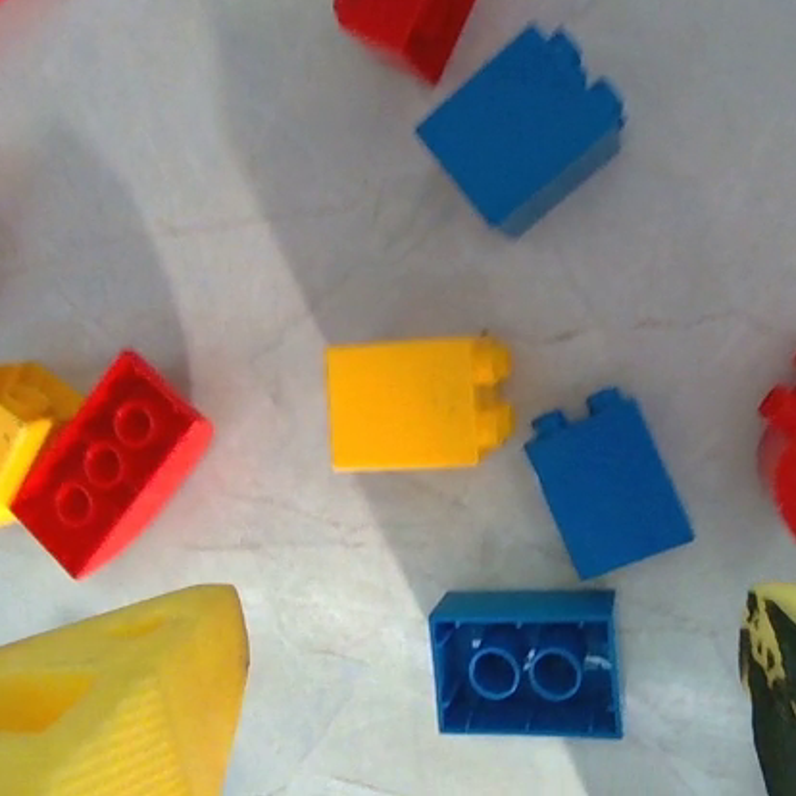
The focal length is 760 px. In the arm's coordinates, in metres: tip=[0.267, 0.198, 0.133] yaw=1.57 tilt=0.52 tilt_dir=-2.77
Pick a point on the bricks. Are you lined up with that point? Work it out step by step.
Bricks: pixel (416, 404)
Going straight down, the gripper lands at: (573, 483)
Offset right in the picture ~ -0.036 m
Offset up in the picture ~ 0.022 m
Picture right, in the arm's axes = (cos(yaw), sin(yaw)) = (cos(1.57), sin(1.57)) = (0.001, 1.000)
Picture up, in the arm's axes = (-sin(yaw), cos(yaw)) = (-1.000, 0.001)
Move = offset right * picture right + offset up * picture up = -0.036 * (0.001, 1.000) + 0.022 * (-1.000, 0.001) = (-0.022, -0.036) m
Goal = tip + move = (0.267, 0.198) + (-0.022, -0.036) = (0.245, 0.162) m
Distance to move = sqrt((-0.022)**2 + (-0.036)**2) = 0.042 m
Lined up (within 0.02 m)? 0.042 >= 0.02, so no
